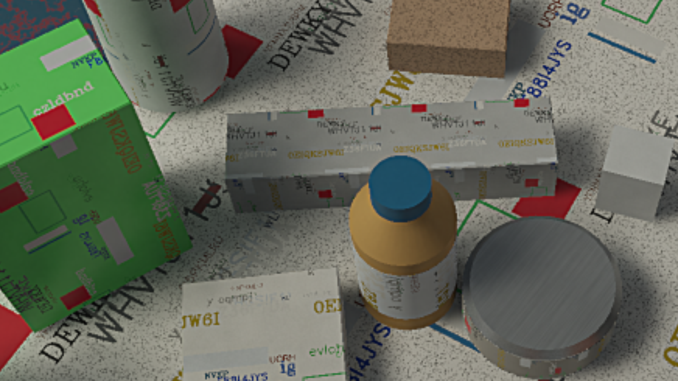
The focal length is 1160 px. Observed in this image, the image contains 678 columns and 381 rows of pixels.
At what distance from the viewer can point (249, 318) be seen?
2.019 ft

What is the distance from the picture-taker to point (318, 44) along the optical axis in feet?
2.430

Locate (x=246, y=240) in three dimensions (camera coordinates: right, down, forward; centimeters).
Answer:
(-5.2, 2.9, 67.3)

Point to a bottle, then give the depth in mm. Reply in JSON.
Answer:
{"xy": [405, 244], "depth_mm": 563}

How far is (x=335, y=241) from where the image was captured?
667 millimetres

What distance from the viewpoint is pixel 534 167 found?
2.105 ft

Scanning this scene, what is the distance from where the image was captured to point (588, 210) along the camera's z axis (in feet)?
2.175

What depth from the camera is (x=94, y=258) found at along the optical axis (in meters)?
0.630

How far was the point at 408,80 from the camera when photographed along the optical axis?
0.721 meters

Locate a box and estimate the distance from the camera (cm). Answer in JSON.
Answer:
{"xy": [265, 352], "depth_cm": 60.5}

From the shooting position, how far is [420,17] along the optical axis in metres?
0.707
